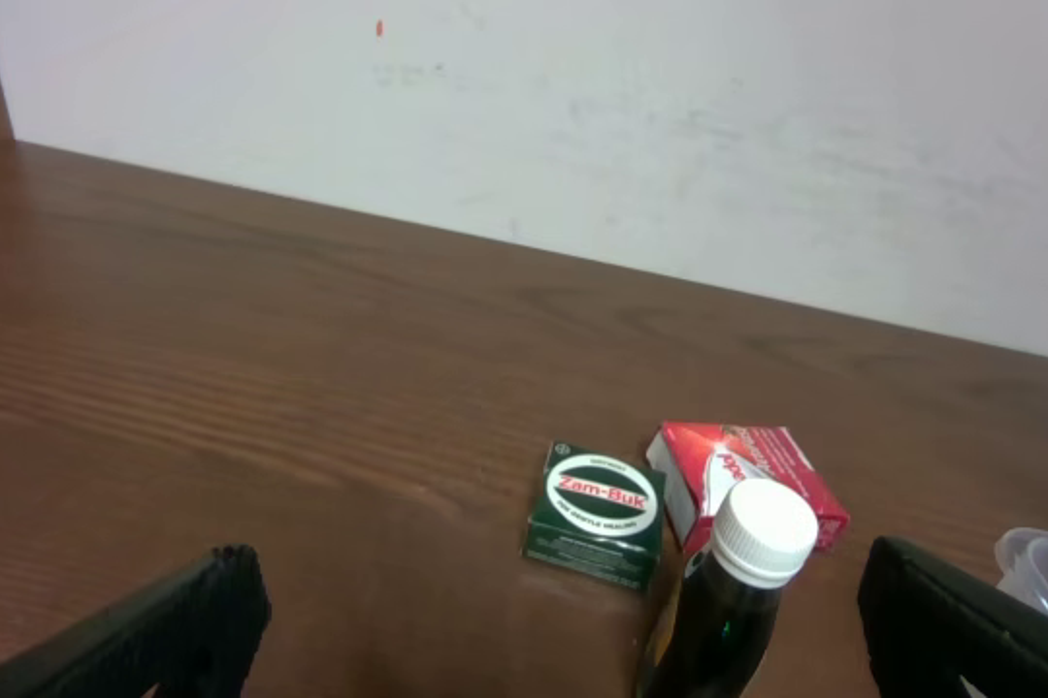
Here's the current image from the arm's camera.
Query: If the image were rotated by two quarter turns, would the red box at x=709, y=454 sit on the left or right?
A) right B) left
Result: B
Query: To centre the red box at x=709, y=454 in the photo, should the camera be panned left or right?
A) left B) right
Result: B
